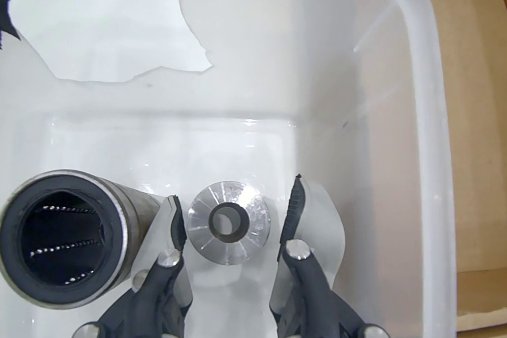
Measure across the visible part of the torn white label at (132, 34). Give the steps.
Physical size ≈ 7.1 cm
Endpoints: (19, 33), (194, 36)
Size in pixels = √((194 − 19)² + (36 − 33)²) = 175 px
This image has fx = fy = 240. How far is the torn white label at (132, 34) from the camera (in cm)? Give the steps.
Distance from the camera = focal length × physical size / size in pixels = 240 × 7.1 / 175 = 9.7 cm
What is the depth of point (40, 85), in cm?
12.6
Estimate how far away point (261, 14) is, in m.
0.086
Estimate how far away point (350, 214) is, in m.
0.106
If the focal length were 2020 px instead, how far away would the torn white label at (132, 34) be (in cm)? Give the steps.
Distance from the camera = focal length × physical size / size in pixels = 2020 × 7.1 / 175 = 82.0 cm
